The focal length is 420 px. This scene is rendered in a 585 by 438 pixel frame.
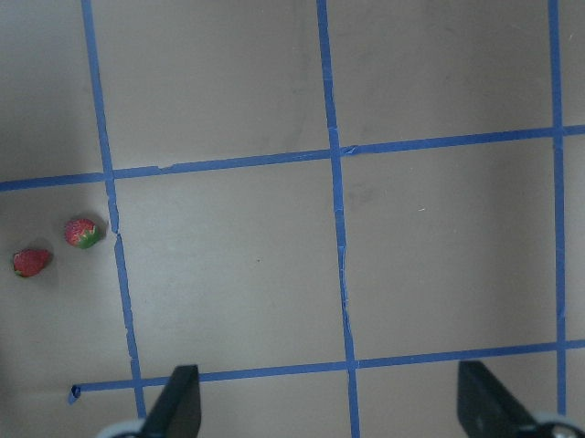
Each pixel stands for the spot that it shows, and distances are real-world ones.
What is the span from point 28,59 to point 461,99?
0.449m

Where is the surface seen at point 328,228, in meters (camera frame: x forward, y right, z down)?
(0.462, 0.038, 0.009)

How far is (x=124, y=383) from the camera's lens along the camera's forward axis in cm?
49.0

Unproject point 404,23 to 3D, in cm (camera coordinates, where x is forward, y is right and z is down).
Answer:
(43.0, 11.2, -20.0)

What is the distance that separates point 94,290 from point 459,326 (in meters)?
0.411

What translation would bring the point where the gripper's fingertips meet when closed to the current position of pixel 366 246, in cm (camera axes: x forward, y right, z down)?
(30.4, 6.7, -2.8)

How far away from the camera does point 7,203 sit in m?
0.459

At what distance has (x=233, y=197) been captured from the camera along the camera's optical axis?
0.457 metres

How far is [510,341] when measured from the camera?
48.2cm

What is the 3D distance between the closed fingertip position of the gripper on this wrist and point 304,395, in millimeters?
363

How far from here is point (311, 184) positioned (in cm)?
45.5

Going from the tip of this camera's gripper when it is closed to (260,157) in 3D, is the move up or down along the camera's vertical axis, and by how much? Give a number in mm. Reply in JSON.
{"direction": "up", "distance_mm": 124}

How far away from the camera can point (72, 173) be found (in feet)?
1.488

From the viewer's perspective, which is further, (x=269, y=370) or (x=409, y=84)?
(x=269, y=370)

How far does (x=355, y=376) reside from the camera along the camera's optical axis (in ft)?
1.603

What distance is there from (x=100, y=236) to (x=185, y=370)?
14.48 inches

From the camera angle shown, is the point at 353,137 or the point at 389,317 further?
the point at 389,317

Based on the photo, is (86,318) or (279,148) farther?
(86,318)

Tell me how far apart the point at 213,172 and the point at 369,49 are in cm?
20.5

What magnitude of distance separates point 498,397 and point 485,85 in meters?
0.398

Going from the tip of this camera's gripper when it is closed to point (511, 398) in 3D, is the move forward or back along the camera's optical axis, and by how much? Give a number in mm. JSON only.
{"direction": "back", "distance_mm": 42}

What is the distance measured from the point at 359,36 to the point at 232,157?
180mm

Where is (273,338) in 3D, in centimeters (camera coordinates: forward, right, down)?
(48.2, -2.3, 13.5)

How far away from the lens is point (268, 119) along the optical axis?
0.445m

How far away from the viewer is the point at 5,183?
45.6 centimetres
